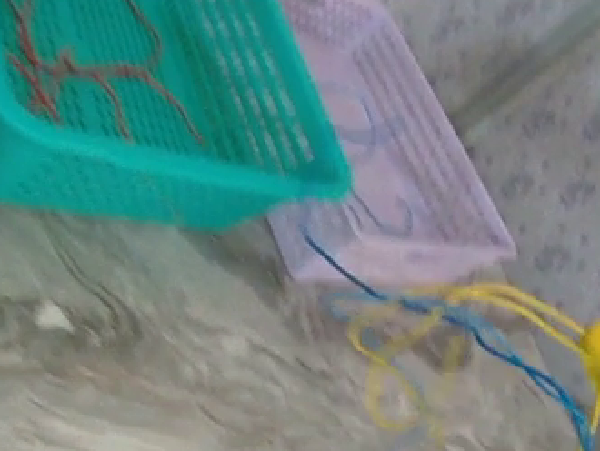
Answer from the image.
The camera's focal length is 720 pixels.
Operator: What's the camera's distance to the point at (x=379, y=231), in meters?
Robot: 0.702 meters.
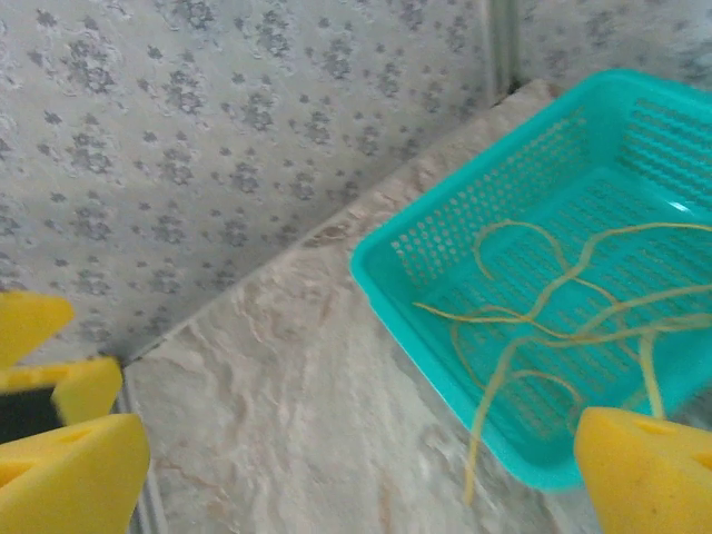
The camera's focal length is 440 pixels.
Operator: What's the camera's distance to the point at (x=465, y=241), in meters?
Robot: 0.474 meters.
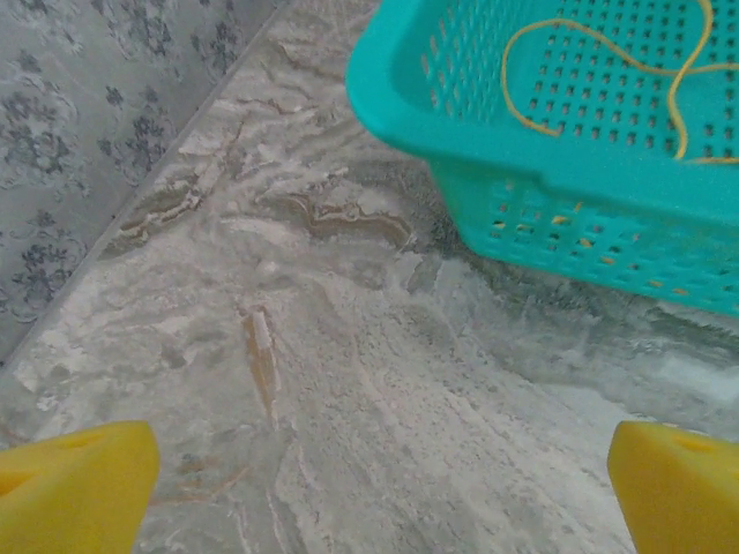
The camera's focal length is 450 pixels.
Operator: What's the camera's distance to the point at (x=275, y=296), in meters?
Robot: 0.220 meters.
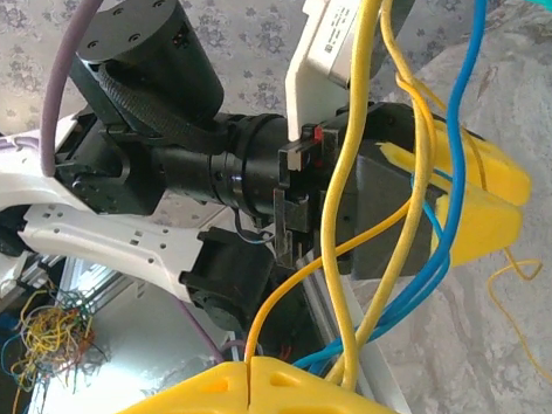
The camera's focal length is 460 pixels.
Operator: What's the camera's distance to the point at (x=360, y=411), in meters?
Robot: 0.070 meters.
